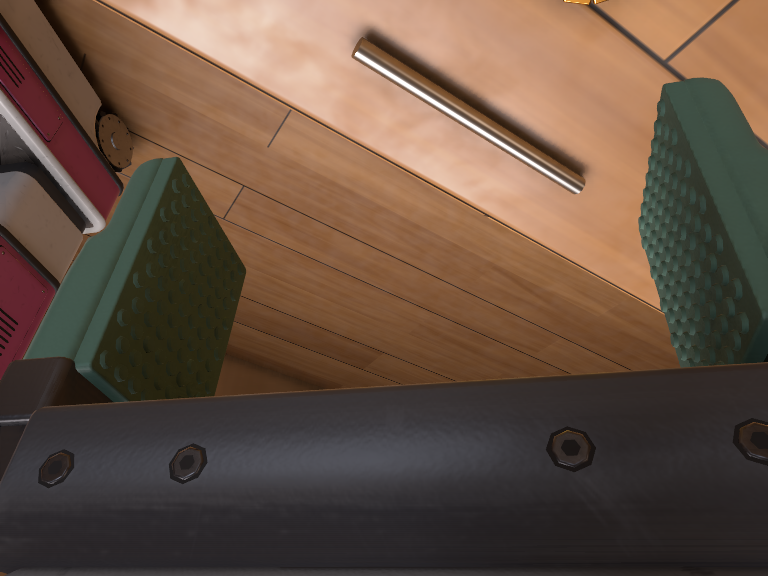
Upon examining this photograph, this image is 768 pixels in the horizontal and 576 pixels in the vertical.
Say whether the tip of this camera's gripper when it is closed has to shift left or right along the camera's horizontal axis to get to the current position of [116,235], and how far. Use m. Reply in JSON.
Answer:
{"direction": "left", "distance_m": 0.057}

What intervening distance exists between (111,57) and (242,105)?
24.7 cm

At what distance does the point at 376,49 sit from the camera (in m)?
0.26

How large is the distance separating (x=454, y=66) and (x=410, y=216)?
1104 mm

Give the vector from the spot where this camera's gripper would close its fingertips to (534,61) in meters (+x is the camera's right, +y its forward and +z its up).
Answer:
(0.062, 0.141, 0.083)

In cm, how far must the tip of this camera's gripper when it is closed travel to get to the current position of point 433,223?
127.2

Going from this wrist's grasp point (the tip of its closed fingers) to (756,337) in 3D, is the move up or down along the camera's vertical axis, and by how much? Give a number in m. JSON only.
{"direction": "down", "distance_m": 0.027}

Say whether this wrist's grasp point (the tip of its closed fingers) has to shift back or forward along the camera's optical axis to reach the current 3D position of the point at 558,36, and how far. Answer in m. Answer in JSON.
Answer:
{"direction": "forward", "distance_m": 0.131}

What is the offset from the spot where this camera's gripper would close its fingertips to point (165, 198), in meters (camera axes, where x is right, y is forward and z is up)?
(-0.051, -0.012, -0.003)

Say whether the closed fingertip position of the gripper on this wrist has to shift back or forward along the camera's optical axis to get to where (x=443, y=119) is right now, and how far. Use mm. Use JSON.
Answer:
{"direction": "forward", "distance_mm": 168}

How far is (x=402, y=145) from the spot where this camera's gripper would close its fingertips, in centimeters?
18.9

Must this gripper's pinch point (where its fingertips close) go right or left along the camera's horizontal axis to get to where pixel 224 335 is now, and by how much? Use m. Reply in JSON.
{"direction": "left", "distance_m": 0.044}

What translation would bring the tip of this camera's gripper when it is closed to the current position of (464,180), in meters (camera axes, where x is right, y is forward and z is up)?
(0.037, 0.198, 0.039)

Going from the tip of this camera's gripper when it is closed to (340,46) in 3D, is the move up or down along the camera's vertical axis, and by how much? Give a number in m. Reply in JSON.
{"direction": "up", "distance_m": 0.089}

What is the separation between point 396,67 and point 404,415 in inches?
9.07

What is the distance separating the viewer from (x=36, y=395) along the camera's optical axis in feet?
0.29

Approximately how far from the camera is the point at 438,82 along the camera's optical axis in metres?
0.28

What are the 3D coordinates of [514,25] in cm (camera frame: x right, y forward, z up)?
(5.7, 25.8, 11.5)

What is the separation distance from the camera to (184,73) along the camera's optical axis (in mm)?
1117

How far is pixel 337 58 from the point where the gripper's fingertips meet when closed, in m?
0.17
